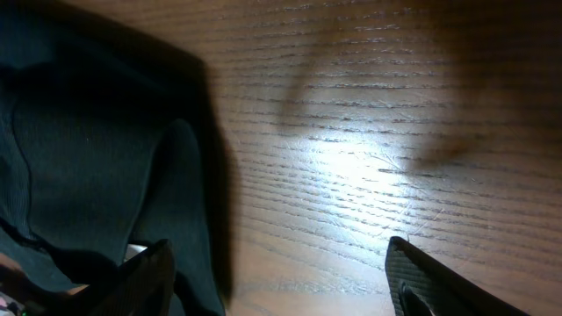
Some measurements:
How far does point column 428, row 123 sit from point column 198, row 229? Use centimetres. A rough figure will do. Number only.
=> 13
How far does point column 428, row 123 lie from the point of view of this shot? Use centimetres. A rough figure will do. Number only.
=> 10
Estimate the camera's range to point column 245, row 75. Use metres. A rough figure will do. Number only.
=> 0.12
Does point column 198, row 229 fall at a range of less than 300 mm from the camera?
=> yep
